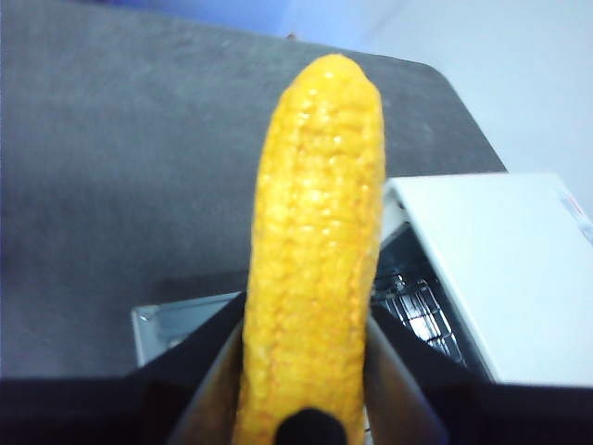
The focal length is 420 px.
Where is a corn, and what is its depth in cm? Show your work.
Location: (315, 269)
Edge pixels: (251, 246), (378, 257)
Apparent size = √((378 − 251)² + (257 − 246)²) = 127 px
Physical size ≈ 3.0 cm
Distance from the camera = focal length × physical size ÷ apparent size = 420 × 3.0 ÷ 127 = 9.9 cm
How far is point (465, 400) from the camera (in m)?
0.064
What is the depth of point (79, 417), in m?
0.052
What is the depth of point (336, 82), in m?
0.097
